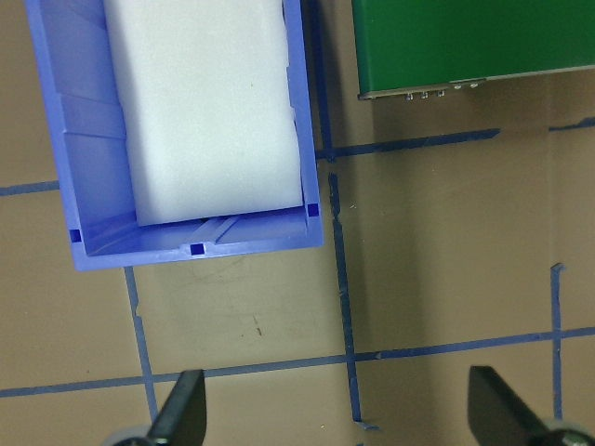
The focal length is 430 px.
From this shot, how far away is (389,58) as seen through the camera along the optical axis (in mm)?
374

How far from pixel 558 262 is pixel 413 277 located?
0.522 feet

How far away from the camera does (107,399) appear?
0.506 meters

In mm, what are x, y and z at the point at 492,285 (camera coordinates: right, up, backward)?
(212, -69, -477)

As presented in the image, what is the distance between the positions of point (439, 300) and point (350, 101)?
0.784ft

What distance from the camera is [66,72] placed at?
1.099 feet

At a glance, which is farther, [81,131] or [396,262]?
[396,262]

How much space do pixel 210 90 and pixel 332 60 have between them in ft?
0.420

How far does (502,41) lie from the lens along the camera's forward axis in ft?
1.218

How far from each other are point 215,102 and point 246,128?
0.128 ft

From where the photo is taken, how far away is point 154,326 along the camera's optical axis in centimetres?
49.0

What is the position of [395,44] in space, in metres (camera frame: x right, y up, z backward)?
(0.082, 0.156, -0.373)

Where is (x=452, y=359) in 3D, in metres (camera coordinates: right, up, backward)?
(0.173, -0.155, -0.492)

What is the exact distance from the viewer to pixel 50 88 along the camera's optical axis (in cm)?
31.8

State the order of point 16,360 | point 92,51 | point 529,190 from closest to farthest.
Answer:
point 92,51
point 529,190
point 16,360

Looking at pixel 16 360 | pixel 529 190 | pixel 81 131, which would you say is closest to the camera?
pixel 81 131

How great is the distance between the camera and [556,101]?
444mm

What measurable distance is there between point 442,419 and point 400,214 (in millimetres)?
250

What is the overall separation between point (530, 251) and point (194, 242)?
0.360 m

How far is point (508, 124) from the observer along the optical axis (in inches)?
17.65

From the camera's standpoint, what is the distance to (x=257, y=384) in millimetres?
500

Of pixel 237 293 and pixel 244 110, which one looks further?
pixel 237 293

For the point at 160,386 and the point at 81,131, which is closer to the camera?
the point at 81,131
